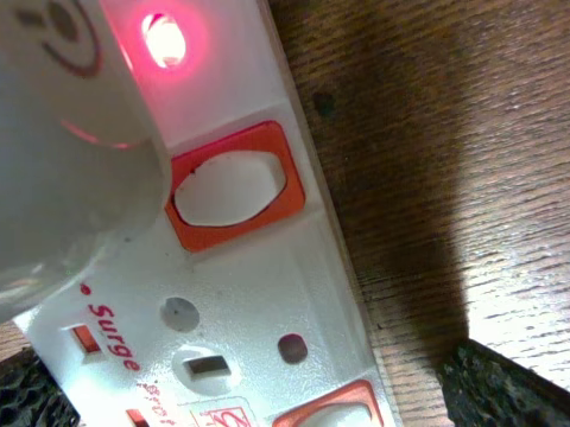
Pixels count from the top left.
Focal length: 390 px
**how far should the hand go to the side and up or down to be in front of the red light at <163, 34>
Report lengths in millimetres. Reply in plain English.**
Move the gripper 14 mm left and 71 mm up.

**How far away does the red light at <163, 34> sit from the point where this was shot? Report lengths in millimetres. Reply in plain English.**
Its depth is about 54 mm.

